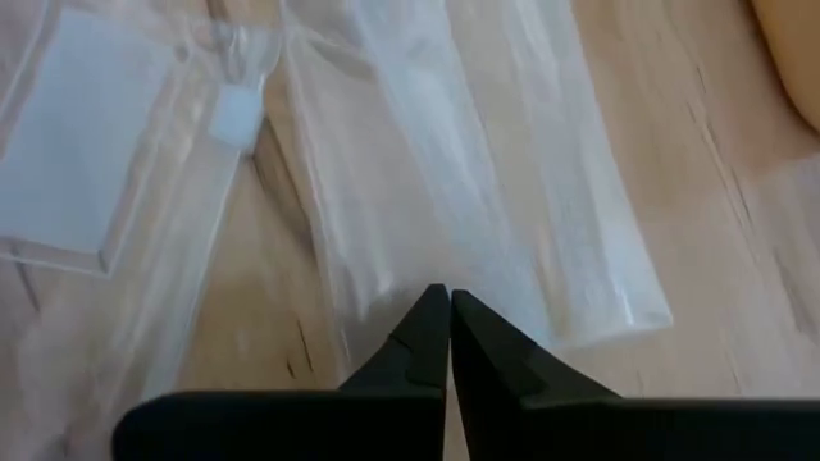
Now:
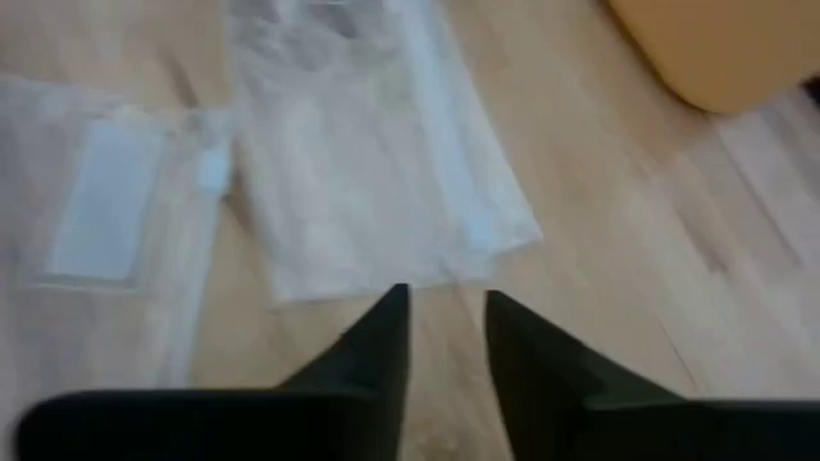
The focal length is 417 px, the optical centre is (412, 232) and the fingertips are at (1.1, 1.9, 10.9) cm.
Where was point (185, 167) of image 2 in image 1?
[196, 104]
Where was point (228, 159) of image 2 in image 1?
[262, 104]
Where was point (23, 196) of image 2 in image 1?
out of view
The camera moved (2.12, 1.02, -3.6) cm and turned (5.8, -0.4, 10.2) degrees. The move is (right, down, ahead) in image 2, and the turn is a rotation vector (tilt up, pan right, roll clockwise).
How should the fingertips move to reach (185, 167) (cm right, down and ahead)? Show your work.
Same point in image 1: (196, 104)
Lens distortion: small
Corrected for the turn = (196, 104) rotated by (-5.8, 0.4, -10.2) degrees = (189, 188)
Parallax in y = 188 - 167 = 21 px
Pixels from centre = 188 - 232 = -44 px
Depth = (focal length * move down - pixels from centre * move ahead) / parallax = (417 * 1.02 - (-44) * (-3.6)) / 21 = (425.34 - 158.4) / 21 = 266.94 / 21 = 12.7 cm
Right of the camera = (x - centre x) * depth / focal length = (185 - 412) * 12.7 / 417 = -6.9 cm
Down from the camera = (y - centre y) * depth / focal length = (167 - 232) * 12.7 / 417 = -2.0 cm
Offset = (right, down, depth) - fingertips = (-6.9, -2.0, 12.7) - (1.1, 1.9, 10.9) = (-8.0, -3.9, 1.8) cm
Would the fingertips close on that exact spot? no
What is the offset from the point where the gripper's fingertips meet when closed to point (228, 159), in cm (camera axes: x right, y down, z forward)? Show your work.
Same point in image 1: (262, 104)
Lens distortion: small
Corrected for the turn = (262, 104) rotated by (-5.8, 0.4, -10.2) degrees = (252, 176)
Parallax in x = 252 - 228 = 24 px
Pixels from centre = 252 - 412 = -160 px
Depth = (focal length * move right - pixels from centre * move ahead) / parallax = (417 * 2.12 - (-160) * (-3.6)) / 24 = (884.04 - 576) / 24 = 308.04 / 24 = 12.8 cm
Right of the camera = (x - centre x) * depth / focal length = (228 - 412) * 12.8 / 417 = -5.6 cm
Down from the camera = (y - centre y) * depth / focal length = (159 - 232) * 12.8 / 417 = -2.2 cm
Offset = (right, down, depth) - fingertips = (-5.6, -2.2, 12.8) - (1.1, 1.9, 10.9) = (-6.7, -4.1, 1.9) cm
Would the fingertips close on that exact spot? no
